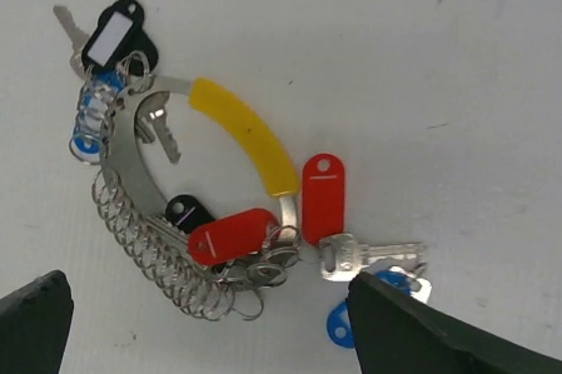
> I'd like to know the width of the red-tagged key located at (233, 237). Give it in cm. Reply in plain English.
The real width of the red-tagged key located at (233, 237) is roughly 2.0 centimetres.
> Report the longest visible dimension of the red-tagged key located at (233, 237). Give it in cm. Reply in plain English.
The estimate for the length of the red-tagged key located at (233, 237) is 4.9 centimetres.
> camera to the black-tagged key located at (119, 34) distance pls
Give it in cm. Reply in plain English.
Along the camera's viewing axis, the black-tagged key located at (119, 34) is 28.0 centimetres out.
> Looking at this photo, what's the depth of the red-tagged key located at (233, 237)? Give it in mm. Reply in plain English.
The camera is separated from the red-tagged key located at (233, 237) by 253 millimetres.
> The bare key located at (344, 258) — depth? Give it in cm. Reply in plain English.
Seen from the camera, the bare key located at (344, 258) lies at a depth of 25.1 centimetres.
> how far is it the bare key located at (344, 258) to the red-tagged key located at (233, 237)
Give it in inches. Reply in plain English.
Going straight from the bare key located at (344, 258) to the red-tagged key located at (233, 237) covers 2.3 inches.
